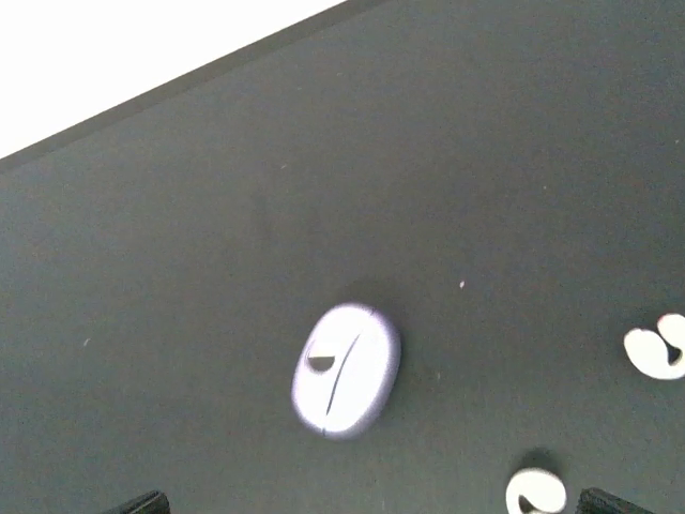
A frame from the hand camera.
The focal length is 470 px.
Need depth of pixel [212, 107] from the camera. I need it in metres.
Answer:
Approximately 0.351 m.
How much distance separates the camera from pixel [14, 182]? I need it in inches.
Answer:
Looks like 16.1 in.
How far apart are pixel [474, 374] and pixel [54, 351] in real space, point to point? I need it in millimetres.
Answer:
I get 282 mm.
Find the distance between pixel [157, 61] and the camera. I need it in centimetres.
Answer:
38.2 cm, roughly.
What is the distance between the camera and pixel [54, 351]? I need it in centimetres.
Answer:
32.4 cm or so.
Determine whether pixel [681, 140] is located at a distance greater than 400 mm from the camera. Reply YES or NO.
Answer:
NO
